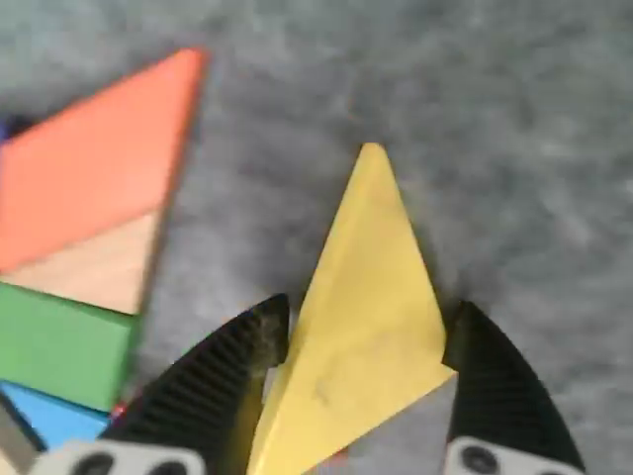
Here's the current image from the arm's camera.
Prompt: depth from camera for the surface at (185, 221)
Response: 113 mm

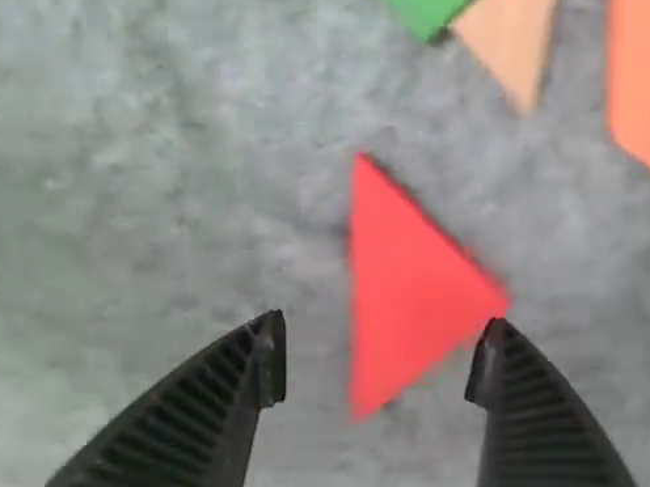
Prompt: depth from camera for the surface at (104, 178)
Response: 180 mm

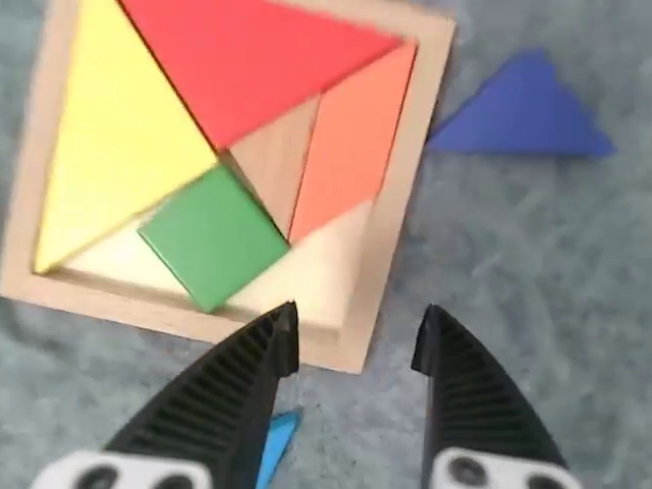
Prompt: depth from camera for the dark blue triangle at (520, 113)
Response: 149 mm

